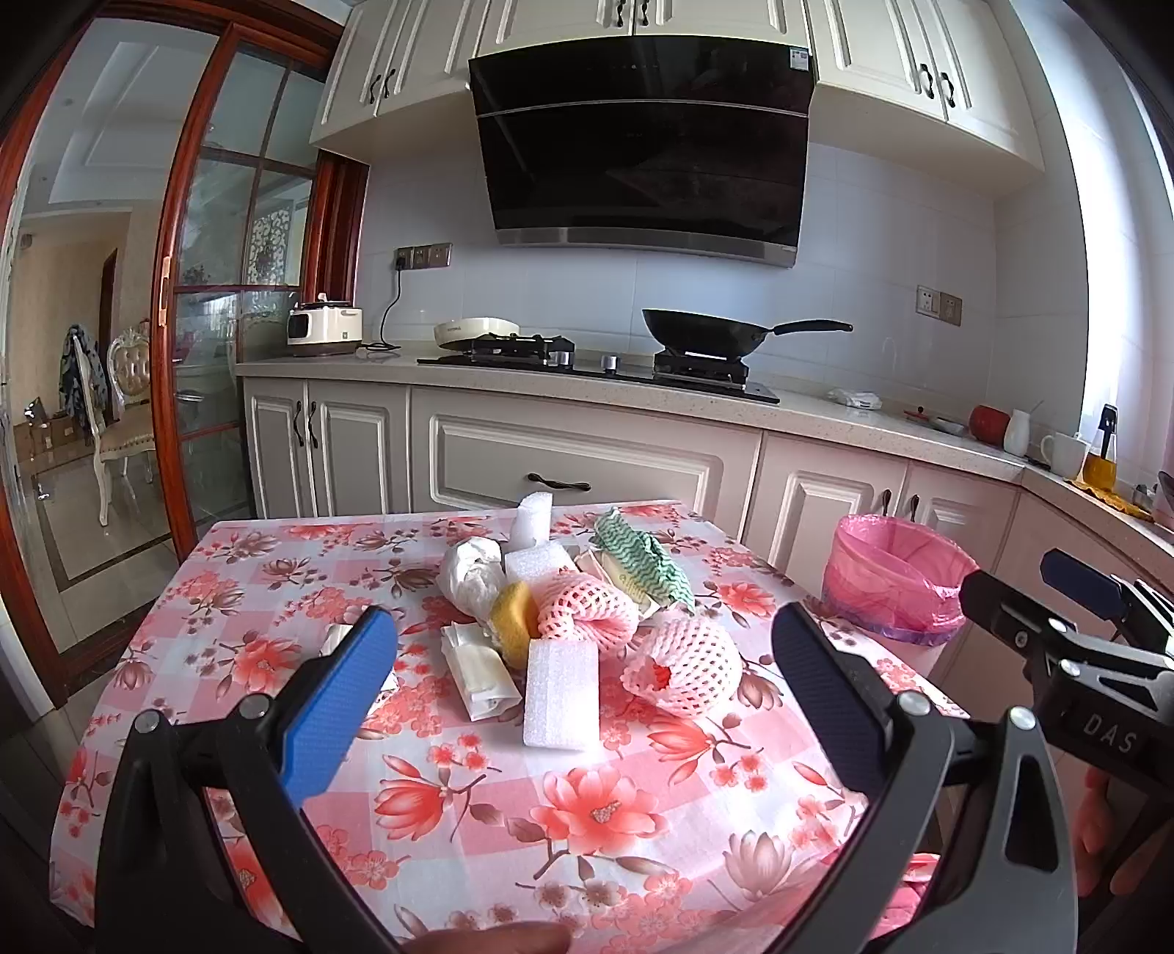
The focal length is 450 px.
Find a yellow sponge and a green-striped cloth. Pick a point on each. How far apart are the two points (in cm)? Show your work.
Yellow sponge: at (515, 610), depth ≈ 35.2 cm
Green-striped cloth: at (637, 551), depth ≈ 45.0 cm
Offset in the image plane ≈ 11.4 cm
Depth offset = 45.0 - 35.2 = 9.8 cm
Straight-line distance = √(offset in the image plane² + depth offset²) = √(11.4² + 9.8²) = 15.0 cm
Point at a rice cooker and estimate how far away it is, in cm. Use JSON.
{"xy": [323, 326], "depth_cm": 126.3}
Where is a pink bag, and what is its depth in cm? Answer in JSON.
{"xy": [894, 577], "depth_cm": 42.8}
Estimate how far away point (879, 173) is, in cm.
92.4
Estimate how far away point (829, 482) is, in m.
0.736
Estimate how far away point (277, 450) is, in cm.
115.6
